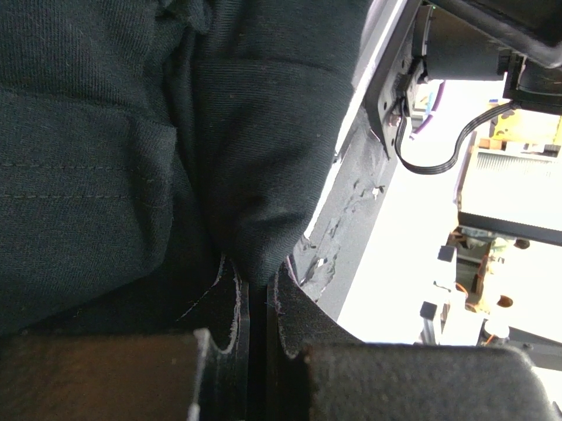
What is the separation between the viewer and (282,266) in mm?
124

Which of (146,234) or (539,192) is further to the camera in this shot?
(539,192)

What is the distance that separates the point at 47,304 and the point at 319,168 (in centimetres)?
9.4

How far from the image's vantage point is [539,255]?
11.133 ft

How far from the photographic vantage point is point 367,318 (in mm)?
366

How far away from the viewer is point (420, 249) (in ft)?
1.726

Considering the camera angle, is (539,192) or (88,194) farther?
(539,192)

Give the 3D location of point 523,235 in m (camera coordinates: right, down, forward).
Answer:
(2.107, 0.217, 3.389)

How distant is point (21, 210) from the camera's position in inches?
3.63

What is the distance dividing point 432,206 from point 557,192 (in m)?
3.522

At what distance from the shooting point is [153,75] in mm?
123

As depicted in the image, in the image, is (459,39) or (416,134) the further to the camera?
(416,134)

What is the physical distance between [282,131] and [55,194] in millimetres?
70

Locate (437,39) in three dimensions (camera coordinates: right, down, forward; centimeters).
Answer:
(11.6, -12.7, 28.7)

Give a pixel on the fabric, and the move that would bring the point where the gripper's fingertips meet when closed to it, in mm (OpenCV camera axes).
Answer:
[58,132], offset (-50, -41, -52)

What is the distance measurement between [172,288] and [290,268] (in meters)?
0.044

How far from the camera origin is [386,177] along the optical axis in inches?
12.63

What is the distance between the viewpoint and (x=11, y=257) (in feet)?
0.301
